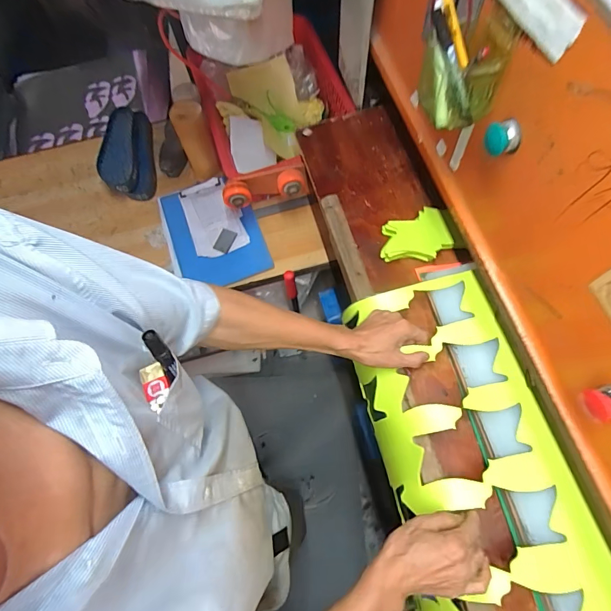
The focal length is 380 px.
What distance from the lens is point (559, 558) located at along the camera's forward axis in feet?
1.583

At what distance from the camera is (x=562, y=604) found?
1.542 ft

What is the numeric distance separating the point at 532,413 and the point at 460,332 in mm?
150

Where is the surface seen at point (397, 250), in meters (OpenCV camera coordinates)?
(0.168, -0.101, 0.694)

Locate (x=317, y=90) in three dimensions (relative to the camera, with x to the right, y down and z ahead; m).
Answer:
(0.033, -0.606, 1.078)

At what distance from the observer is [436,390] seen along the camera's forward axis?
0.617m

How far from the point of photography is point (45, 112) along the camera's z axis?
74.78 inches

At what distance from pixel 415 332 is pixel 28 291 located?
48.1 cm

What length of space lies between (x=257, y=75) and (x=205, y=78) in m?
0.139

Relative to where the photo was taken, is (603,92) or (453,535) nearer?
(603,92)

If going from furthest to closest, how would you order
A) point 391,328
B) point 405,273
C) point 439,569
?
point 405,273 > point 391,328 > point 439,569

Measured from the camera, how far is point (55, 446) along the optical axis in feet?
0.770

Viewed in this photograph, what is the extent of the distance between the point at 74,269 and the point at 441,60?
0.448 meters

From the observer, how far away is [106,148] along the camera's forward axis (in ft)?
3.493

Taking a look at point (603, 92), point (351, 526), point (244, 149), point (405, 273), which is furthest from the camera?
point (351, 526)

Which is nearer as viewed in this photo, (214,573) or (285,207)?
(214,573)

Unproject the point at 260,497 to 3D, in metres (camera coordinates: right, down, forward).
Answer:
(-0.056, 0.240, 0.479)

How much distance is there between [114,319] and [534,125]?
0.479 m

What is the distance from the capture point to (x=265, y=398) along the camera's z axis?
1516 millimetres

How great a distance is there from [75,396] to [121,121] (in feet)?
3.730

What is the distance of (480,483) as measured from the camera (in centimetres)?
52.3

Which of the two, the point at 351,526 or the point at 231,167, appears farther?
the point at 351,526

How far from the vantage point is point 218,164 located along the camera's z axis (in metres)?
1.031
